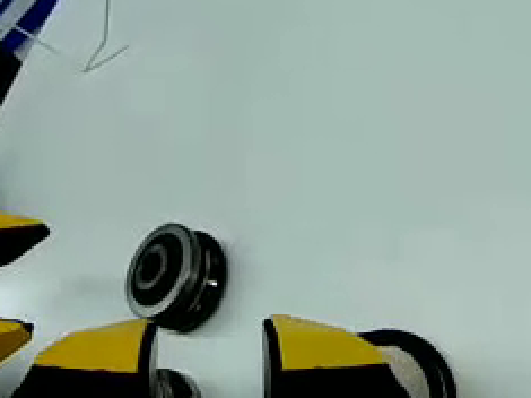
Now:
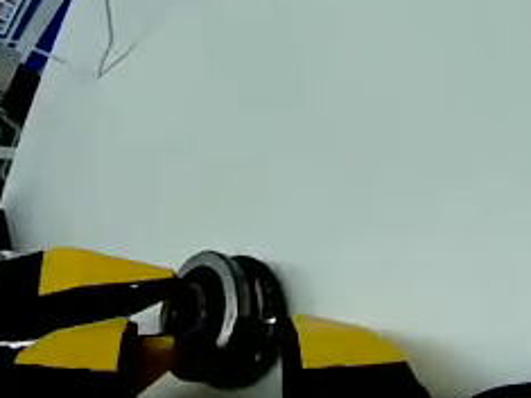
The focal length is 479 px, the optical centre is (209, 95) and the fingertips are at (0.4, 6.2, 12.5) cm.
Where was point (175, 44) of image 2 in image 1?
[164, 55]
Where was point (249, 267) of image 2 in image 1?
[204, 241]
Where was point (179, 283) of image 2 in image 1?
[147, 245]
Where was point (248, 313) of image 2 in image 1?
[197, 275]
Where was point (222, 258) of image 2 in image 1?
[185, 231]
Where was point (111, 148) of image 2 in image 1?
[93, 136]
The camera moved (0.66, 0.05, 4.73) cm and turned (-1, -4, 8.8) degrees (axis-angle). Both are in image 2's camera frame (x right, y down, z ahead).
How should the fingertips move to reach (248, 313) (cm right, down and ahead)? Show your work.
Match in image 1: (197, 275)
Lens distortion: too large to triangulate
Depth by eye ≈ 12.0 cm
Right of the camera ≈ 1.0 cm
Down from the camera ≈ 5.9 cm
From the fingertips = (right, down, depth) − fingertips = (1.0, 5.9, 12.0) − (0.4, 6.2, 12.5) = (0.6, -0.3, -0.5) cm
Between the fingers? yes
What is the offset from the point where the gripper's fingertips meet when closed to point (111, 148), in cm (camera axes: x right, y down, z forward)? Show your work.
Match in image 1: (93, 136)
Lens distortion: too large to triangulate
Depth by eye ≈ 31.8 cm
Right of the camera = (x − centre x) × depth / focal length = (111 − 209) × 31.8 / 479 = -6.5 cm
Down from the camera = (y − centre y) × depth / focal length = (148 − 95) × 31.8 / 479 = 3.5 cm
From the fingertips = (right, down, depth) − fingertips = (-6.5, 3.5, 31.8) − (0.4, 6.2, 12.5) = (-6.9, -2.7, 19.3) cm
Between the fingers? no
